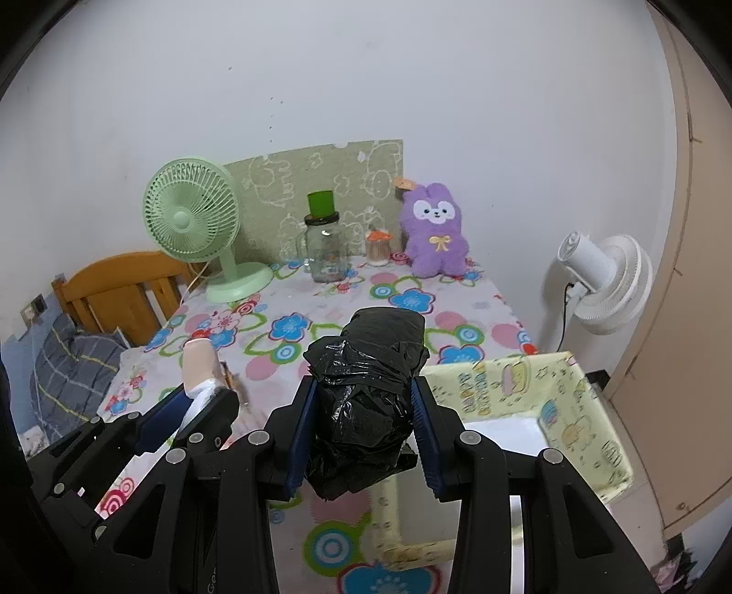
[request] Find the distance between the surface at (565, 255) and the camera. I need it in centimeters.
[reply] 55.9 cm
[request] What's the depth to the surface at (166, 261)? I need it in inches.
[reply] 25.9 in
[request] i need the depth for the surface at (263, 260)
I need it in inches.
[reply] 28.0 in
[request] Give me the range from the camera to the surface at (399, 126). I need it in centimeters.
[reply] 52.7 cm
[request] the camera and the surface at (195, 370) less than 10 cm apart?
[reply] no
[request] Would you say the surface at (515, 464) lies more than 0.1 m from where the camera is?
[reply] no
